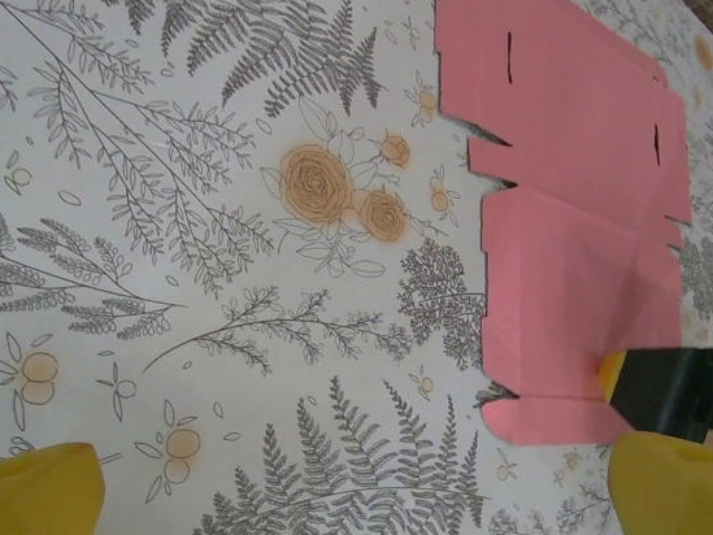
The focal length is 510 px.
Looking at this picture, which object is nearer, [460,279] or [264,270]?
[264,270]

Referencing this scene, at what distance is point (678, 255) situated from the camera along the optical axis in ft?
1.459

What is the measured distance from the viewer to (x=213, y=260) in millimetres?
210

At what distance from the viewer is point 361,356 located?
243 millimetres

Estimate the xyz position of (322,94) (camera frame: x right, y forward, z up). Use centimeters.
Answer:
(-1.7, 25.6, 8.8)

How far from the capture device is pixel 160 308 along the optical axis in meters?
0.194

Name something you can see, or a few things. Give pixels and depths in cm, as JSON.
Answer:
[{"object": "box", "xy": [572, 223], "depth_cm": 36.0}]

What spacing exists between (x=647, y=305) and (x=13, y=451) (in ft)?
1.361

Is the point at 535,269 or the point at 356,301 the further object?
the point at 535,269

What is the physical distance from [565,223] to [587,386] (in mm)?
111

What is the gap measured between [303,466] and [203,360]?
6.4 centimetres

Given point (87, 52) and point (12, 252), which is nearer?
point (12, 252)

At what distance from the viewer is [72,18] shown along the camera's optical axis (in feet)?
0.636

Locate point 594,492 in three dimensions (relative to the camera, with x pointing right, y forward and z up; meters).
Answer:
(0.153, 0.324, -0.145)

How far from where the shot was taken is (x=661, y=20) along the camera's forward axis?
505 mm

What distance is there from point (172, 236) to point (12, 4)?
0.333ft

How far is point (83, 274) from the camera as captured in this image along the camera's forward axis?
0.594 ft

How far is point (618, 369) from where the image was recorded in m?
0.313
